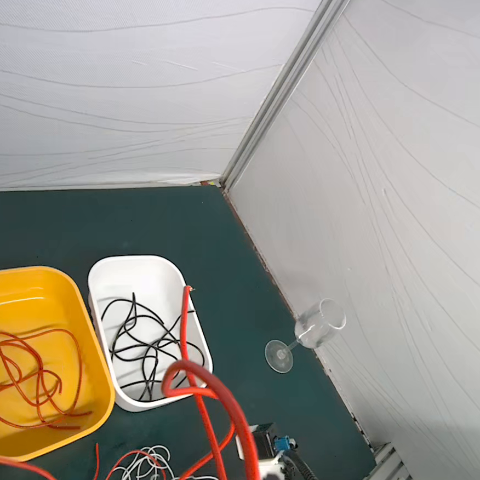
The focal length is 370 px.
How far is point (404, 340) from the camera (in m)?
0.729
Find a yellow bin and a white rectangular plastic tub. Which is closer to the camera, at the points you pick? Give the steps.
Yellow bin: at (26, 300), depth ≈ 56.5 cm
White rectangular plastic tub: at (121, 274), depth ≈ 62.5 cm
Depths: 56.5 < 62.5
Answer: yellow bin
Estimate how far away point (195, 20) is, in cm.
58.4
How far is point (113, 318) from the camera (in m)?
0.626
